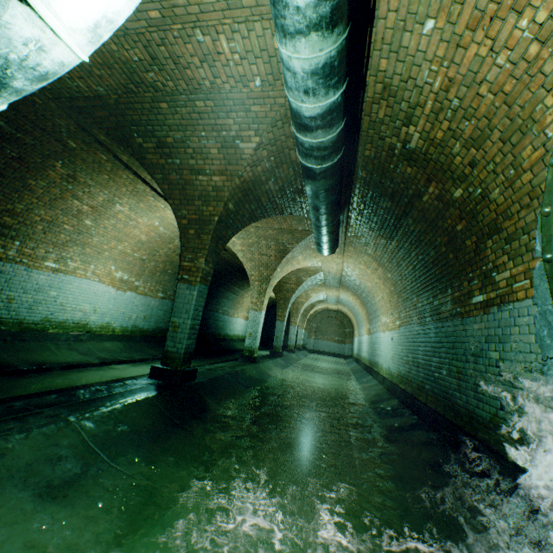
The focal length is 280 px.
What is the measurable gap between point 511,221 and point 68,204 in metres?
9.18

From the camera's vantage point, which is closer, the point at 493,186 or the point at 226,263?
the point at 493,186

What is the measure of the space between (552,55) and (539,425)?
3104 millimetres

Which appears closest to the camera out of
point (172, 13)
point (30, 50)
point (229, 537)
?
point (30, 50)

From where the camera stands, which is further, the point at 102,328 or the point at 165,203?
the point at 102,328

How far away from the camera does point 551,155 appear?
1.77m

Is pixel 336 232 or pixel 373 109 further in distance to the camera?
pixel 336 232

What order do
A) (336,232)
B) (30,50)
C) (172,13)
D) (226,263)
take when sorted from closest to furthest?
1. (30,50)
2. (172,13)
3. (336,232)
4. (226,263)

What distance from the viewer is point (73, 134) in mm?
5312

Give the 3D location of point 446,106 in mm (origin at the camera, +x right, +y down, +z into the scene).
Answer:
(1949, -1949, 3174)

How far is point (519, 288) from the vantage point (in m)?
2.97

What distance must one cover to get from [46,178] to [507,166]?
28.4ft

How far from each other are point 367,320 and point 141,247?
12.4 metres

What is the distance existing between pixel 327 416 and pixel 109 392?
4488mm

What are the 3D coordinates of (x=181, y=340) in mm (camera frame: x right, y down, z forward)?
(-1776, 1209, 5191)

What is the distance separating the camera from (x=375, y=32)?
2.90m

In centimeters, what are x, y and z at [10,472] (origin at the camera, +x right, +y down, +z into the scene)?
(-197, 145, 205)

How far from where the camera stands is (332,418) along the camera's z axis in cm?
607

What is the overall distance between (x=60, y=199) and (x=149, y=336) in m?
6.49

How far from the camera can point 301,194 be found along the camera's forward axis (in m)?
6.34

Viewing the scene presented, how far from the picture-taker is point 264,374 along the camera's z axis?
29.8 feet

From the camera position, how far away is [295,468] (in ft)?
11.5

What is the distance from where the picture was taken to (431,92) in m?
3.17
